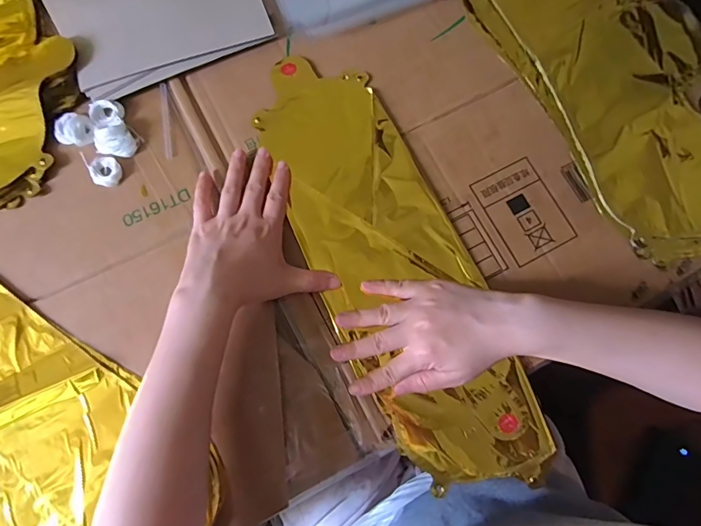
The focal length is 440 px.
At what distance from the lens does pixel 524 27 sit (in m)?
0.453

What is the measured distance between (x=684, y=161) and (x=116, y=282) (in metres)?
0.542

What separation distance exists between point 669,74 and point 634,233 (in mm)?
183

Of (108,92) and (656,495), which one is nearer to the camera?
(108,92)

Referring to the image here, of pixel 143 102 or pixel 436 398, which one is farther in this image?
pixel 143 102

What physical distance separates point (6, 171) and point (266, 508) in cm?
38.1

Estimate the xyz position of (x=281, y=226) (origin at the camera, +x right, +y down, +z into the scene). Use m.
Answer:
(-0.062, -0.033, 0.394)

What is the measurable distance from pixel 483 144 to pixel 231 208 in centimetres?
24.8

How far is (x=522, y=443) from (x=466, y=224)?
0.640 ft

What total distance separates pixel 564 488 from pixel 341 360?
29.6cm

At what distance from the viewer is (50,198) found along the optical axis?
1.317 ft

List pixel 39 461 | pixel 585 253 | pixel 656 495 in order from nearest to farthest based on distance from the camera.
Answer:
pixel 39 461 < pixel 585 253 < pixel 656 495

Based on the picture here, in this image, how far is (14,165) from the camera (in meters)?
0.401

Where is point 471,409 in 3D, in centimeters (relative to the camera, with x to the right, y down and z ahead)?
(10.4, 12.5, 37.4)

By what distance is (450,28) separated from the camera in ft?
1.502

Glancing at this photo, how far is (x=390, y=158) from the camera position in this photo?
414 mm

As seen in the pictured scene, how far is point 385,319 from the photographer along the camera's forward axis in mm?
373

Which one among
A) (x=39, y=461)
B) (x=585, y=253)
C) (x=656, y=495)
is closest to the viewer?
(x=39, y=461)

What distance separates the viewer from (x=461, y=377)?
0.351 meters

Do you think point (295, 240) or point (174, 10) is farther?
point (174, 10)

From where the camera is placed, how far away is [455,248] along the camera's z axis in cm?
40.1

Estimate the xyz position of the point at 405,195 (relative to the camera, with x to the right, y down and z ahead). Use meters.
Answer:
(0.051, -0.063, 0.409)

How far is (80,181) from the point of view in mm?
407
